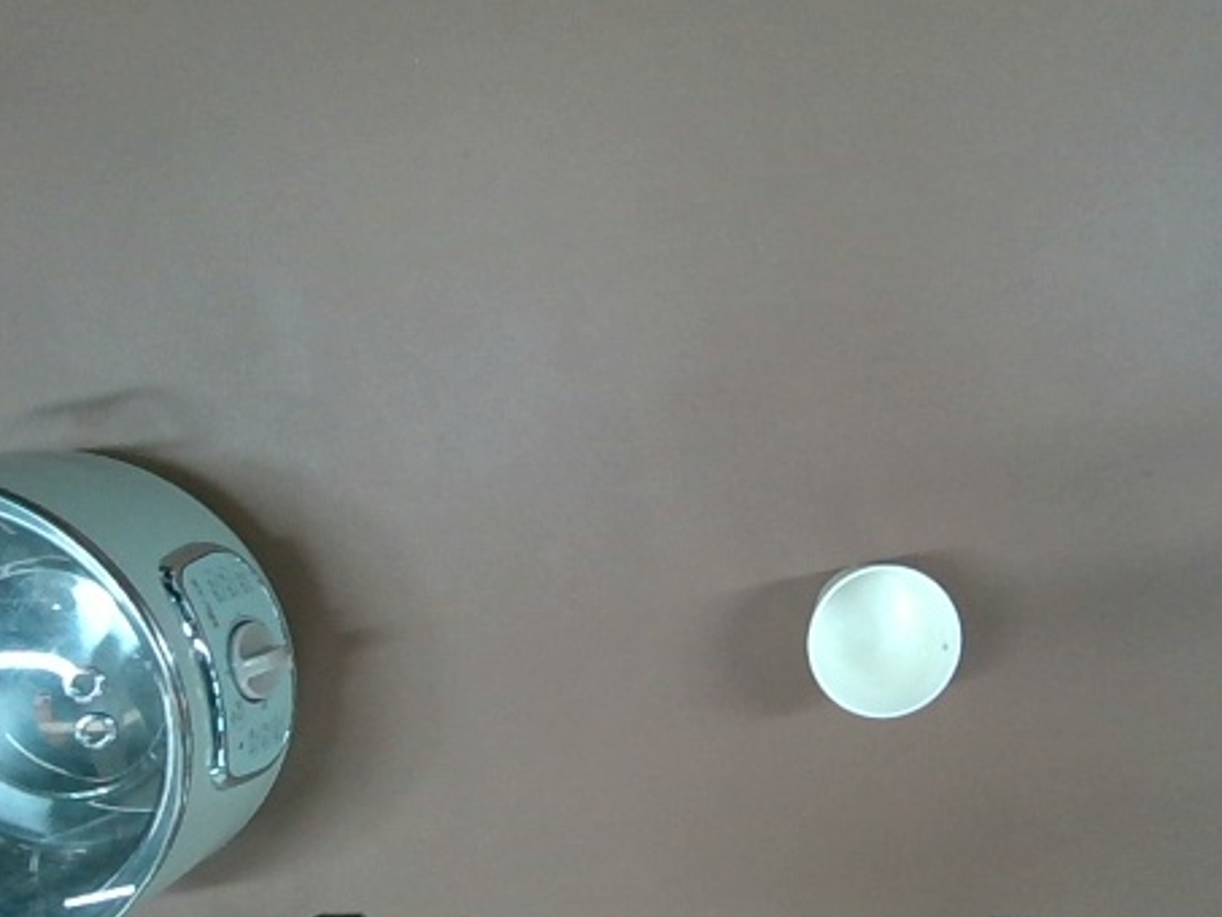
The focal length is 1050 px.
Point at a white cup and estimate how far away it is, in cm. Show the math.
Position in the image: (886, 629)
Endpoints: (807, 640), (961, 640)
Apparent size = 961 − 807 = 154 px
Real size ≈ 8.3 cm
Depth = focal length × real size / apparent size = 1050 × 8.3 / 154 = 56.6 cm
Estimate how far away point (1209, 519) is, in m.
0.598
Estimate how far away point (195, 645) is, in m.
0.486
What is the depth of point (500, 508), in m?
0.594
